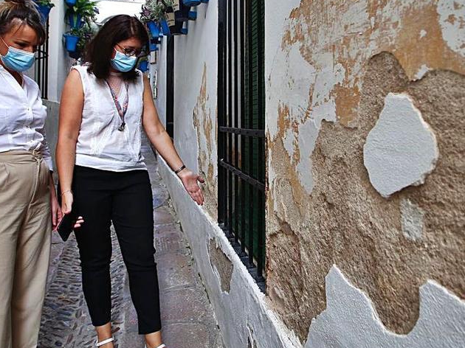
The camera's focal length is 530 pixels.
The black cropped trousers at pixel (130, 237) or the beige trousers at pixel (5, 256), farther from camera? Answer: the black cropped trousers
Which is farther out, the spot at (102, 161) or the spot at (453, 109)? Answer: the spot at (102, 161)
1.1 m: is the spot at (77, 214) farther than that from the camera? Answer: yes
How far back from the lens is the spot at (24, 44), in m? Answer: about 2.35 m
